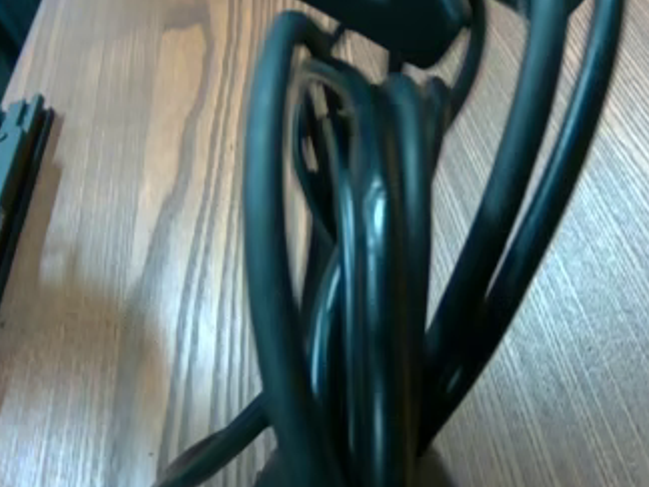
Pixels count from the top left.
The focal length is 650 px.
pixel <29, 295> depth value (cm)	38.6
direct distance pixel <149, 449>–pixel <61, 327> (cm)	10.1
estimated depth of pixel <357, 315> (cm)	7.6
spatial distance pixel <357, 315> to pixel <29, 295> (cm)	35.6
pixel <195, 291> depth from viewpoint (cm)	34.8
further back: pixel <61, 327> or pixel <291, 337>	pixel <61, 327>
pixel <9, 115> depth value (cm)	48.4
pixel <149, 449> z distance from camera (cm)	29.9
